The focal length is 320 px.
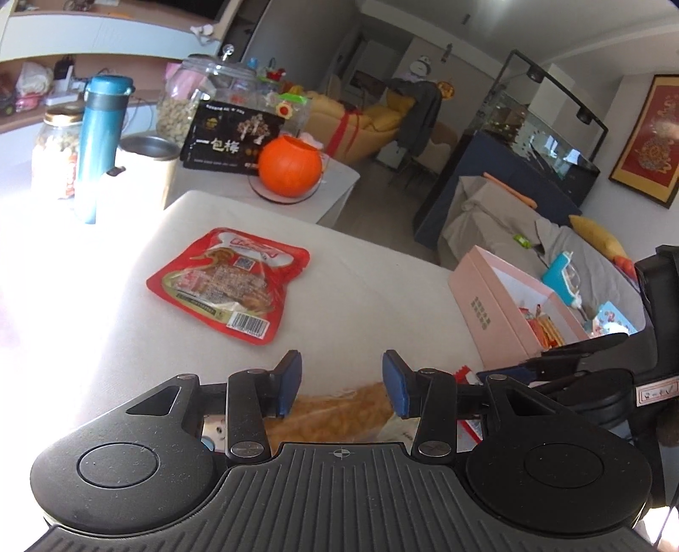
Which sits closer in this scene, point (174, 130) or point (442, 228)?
point (174, 130)

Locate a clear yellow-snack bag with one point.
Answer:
(340, 409)

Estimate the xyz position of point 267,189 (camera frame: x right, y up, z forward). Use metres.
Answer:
(-0.170, 0.215, 0.716)

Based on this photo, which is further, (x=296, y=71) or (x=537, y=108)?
(x=296, y=71)

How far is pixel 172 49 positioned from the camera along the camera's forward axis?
142.0 centimetres

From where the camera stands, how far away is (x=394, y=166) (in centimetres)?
400.3

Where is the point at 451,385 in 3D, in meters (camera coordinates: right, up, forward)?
(0.034, -0.032, 0.089)

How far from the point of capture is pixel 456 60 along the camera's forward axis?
4159mm

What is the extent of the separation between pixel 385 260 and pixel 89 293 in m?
0.371

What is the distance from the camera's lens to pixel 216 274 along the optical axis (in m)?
0.220

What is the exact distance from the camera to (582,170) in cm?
175.1

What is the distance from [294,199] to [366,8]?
5.664 m

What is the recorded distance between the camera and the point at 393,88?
6.086 feet

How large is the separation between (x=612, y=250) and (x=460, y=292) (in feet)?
4.906

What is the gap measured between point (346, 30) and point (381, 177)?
3.152 meters

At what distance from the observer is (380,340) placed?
26.8 centimetres

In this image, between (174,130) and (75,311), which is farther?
(174,130)

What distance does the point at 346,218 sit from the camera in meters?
1.954
